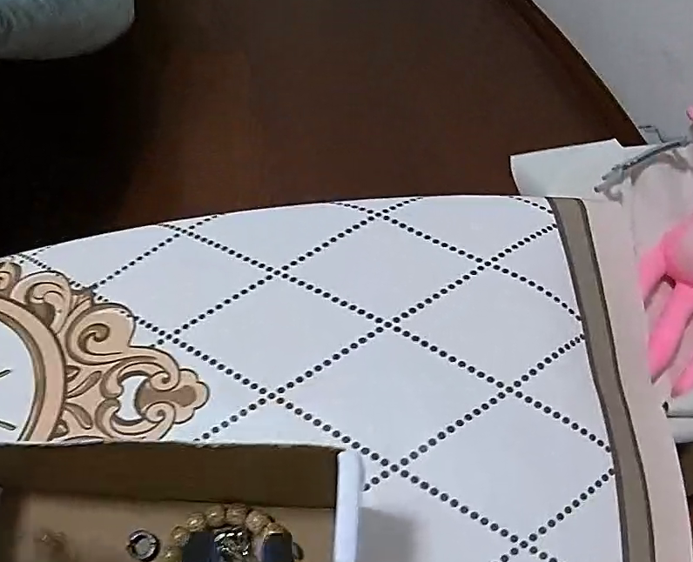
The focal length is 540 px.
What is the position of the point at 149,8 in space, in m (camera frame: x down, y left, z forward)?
(-0.927, 0.569, 1.519)

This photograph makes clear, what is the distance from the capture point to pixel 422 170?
37.43 inches

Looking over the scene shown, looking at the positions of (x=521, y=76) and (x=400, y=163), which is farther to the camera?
(x=521, y=76)

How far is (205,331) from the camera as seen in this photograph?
10.09 inches

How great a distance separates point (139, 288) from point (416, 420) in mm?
160

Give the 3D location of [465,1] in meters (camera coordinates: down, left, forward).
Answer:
(-0.804, -0.364, 1.359)

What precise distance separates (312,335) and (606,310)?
15.6cm

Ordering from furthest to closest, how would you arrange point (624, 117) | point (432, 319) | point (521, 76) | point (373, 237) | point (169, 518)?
point (521, 76), point (624, 117), point (373, 237), point (432, 319), point (169, 518)

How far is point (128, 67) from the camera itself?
1.283 meters

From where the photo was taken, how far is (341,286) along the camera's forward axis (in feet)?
0.873

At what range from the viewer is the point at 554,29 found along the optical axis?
3.699 feet

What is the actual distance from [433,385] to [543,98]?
1.036 m

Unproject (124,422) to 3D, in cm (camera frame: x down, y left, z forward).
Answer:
(6.4, 10.4, 23.1)

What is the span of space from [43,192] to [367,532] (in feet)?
3.557

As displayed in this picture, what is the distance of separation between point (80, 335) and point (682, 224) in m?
0.640

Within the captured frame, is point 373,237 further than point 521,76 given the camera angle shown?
No

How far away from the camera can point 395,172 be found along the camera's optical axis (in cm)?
94.9

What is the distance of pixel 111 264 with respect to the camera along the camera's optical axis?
0.940ft

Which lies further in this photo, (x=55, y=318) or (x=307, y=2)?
(x=307, y=2)

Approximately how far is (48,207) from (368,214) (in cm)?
93.4

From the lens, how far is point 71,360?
25.2 cm

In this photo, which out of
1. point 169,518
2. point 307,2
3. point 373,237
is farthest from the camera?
point 307,2

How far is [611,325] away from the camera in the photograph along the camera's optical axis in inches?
10.19
